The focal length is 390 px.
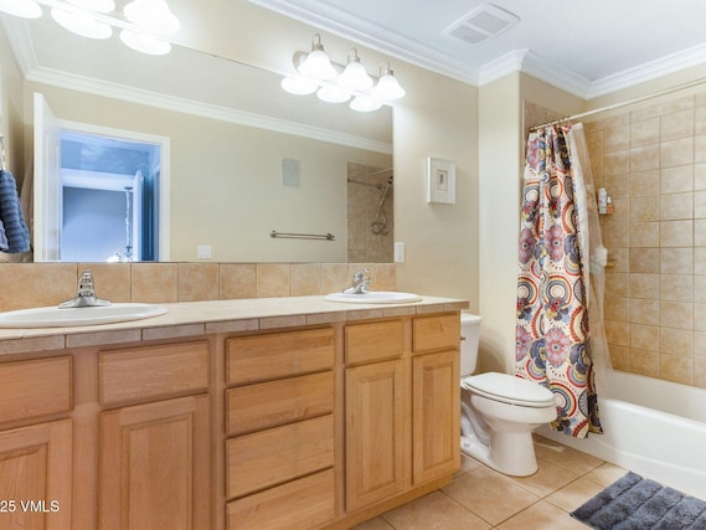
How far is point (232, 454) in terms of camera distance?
4.11ft

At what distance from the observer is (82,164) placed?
1.53m

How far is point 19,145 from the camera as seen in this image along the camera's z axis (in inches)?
55.7

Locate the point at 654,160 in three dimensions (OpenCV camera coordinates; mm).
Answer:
(1952, -674, 2443)

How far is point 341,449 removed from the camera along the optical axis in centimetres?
147

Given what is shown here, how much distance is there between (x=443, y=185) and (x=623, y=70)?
1487mm

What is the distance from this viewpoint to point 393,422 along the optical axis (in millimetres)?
1595

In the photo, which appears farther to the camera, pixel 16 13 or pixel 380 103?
pixel 380 103

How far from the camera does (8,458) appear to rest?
0.98m

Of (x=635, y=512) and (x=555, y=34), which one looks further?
(x=555, y=34)

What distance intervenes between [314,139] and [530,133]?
54.3 inches

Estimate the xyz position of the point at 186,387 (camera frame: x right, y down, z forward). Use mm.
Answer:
(-496, 368, 1185)

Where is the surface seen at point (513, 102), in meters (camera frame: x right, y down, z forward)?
(1.02, -1.03, 2.43)

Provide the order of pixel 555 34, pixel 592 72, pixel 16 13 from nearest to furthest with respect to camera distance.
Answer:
1. pixel 16 13
2. pixel 555 34
3. pixel 592 72

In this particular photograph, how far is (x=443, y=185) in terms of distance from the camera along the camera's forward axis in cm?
240

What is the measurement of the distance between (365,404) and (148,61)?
1655 millimetres

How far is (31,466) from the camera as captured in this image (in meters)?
1.01

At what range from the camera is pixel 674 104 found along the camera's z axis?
7.73ft

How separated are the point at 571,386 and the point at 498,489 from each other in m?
0.69

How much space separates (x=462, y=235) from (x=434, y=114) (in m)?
0.78

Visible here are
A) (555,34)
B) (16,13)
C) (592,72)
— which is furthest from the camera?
(592,72)

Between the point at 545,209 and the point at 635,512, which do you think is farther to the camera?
the point at 545,209

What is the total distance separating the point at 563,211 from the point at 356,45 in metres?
1.47
